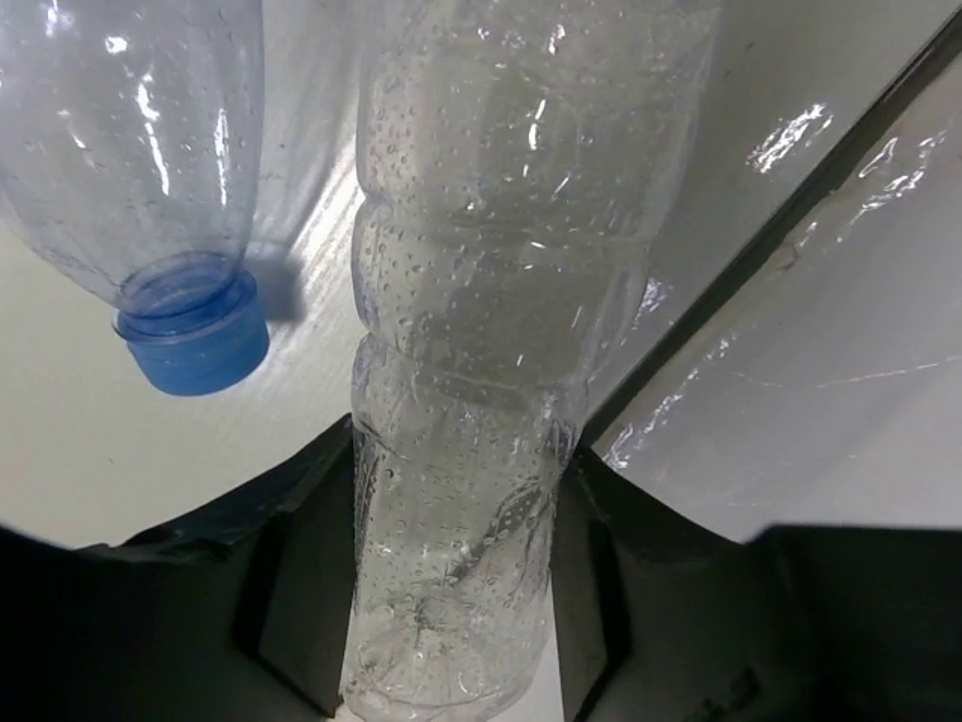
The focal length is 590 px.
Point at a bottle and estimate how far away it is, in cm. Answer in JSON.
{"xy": [131, 101], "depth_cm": 14.0}
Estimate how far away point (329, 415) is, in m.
0.175
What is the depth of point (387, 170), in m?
0.126
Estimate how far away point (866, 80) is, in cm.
14.0
